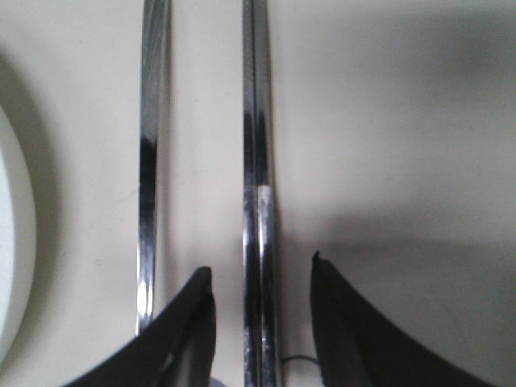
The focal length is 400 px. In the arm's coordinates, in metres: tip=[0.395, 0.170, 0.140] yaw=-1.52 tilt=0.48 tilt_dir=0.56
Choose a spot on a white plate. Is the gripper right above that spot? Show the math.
White plate: pixel (17, 201)
Going straight down, the gripper lands at: (278, 281)
Error right in the image ≈ -0.086 m
Error up in the image ≈ 0.028 m
Image right, in the arm's axes = (cos(yaw), sin(yaw)) = (cos(-1.52), sin(-1.52)) = (0.051, -0.999)
Image up, in the arm's axes = (-sin(yaw), cos(yaw)) = (0.999, 0.051)
Move = error right × image right + error up × image up = -0.086 × (0.051, -0.999) + 0.028 × (0.999, 0.051) = (0.024, 0.087) m
Target = tip + move = (0.395, 0.170) + (0.024, 0.087) = (0.419, 0.257) m
Distance to move = √(0.024² + 0.087²) = 0.090 m
Lined up (within 0.02 m)? 0.090 ≥ 0.02, so no
